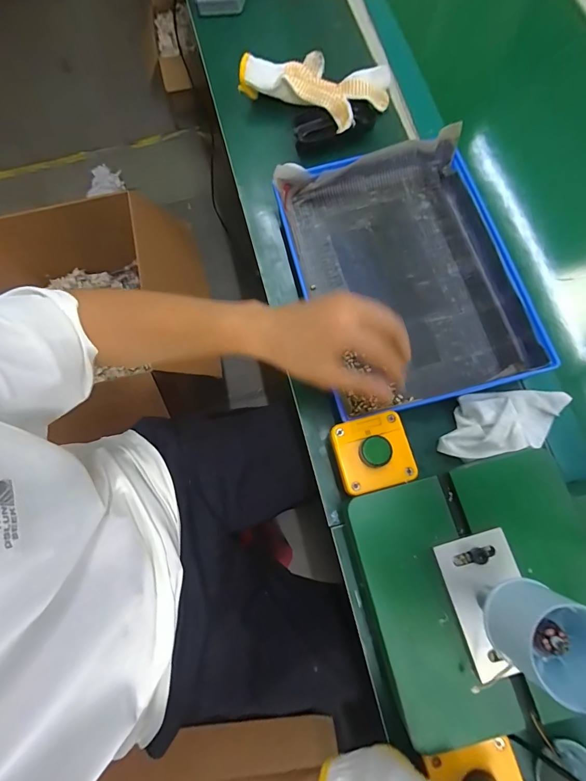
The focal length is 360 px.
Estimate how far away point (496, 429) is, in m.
0.37
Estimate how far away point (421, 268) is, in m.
0.41
